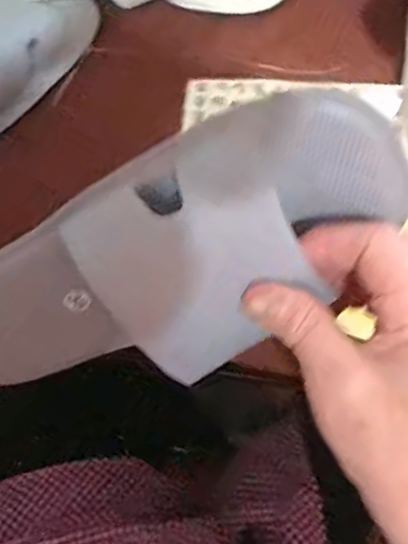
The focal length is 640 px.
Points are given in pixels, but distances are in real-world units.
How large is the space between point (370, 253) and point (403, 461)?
0.252ft

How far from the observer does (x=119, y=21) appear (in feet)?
1.65

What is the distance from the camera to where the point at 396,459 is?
0.23 meters

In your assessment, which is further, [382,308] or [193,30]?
[193,30]

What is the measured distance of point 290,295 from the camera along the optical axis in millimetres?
255

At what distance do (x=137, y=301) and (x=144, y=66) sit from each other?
321mm

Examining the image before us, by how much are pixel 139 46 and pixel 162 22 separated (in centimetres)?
2.8

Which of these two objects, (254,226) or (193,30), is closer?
(254,226)

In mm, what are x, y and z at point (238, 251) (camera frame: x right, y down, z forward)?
(13, -8, 249)

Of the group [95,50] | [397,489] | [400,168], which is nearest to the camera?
[397,489]

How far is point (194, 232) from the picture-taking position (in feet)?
0.80

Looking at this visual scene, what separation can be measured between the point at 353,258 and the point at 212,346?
0.249 feet

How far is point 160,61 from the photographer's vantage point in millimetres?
519

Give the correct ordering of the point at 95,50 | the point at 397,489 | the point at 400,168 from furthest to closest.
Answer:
the point at 95,50, the point at 400,168, the point at 397,489

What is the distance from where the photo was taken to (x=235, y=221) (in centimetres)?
24.2

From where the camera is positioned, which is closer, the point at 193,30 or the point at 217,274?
the point at 217,274

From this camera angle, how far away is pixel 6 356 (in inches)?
13.81

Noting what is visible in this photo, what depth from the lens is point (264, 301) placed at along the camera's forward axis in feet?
0.84

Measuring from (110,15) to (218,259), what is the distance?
33.0 cm

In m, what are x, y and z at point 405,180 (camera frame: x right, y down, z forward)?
(0.084, -0.038, 0.266)

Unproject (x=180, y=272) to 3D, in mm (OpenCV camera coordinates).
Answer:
(-9, 0, 248)

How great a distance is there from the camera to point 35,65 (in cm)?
46.4
